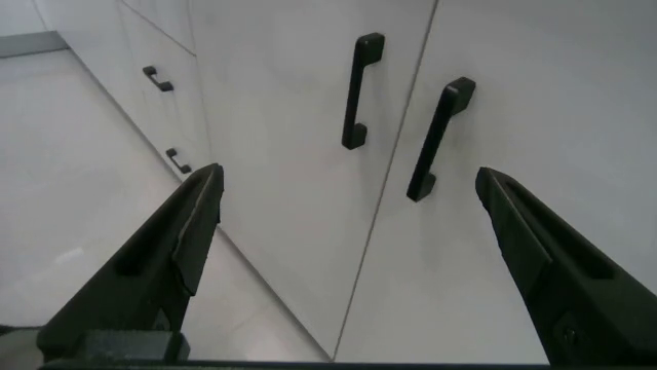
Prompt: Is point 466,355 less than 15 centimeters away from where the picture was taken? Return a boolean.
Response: false

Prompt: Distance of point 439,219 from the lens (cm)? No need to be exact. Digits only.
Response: 29

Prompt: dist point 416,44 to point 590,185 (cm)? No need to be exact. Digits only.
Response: 14

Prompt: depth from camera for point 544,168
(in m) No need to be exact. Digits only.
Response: 0.21

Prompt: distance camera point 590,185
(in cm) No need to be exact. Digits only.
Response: 19

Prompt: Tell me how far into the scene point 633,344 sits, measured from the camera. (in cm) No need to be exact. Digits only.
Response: 6

